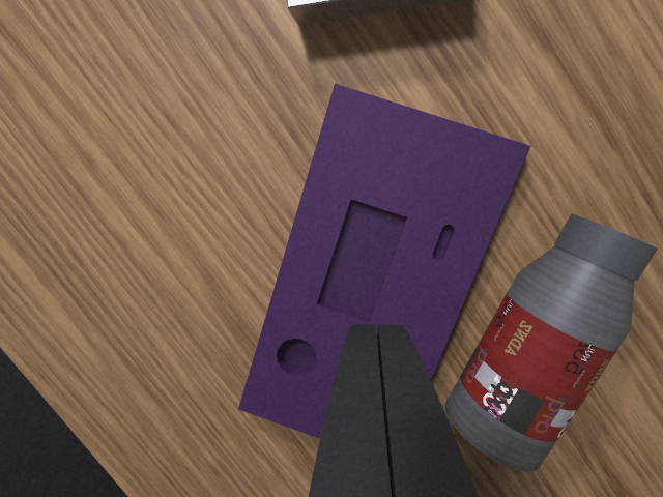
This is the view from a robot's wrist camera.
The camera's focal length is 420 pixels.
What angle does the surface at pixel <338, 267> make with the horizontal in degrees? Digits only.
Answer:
0
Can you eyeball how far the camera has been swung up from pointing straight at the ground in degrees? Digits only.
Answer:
14
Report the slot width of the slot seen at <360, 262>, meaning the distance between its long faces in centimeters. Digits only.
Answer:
2.5
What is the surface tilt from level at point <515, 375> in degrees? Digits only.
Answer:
35
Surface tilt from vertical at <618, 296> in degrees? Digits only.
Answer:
61
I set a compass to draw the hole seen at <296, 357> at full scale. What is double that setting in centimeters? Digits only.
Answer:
1.9
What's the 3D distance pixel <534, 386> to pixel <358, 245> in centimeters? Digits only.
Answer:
8.6
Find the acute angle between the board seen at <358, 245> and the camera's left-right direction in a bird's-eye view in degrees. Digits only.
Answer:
72
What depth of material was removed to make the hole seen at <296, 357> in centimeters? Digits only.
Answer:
0.8
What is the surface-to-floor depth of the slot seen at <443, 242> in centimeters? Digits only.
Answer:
0.5
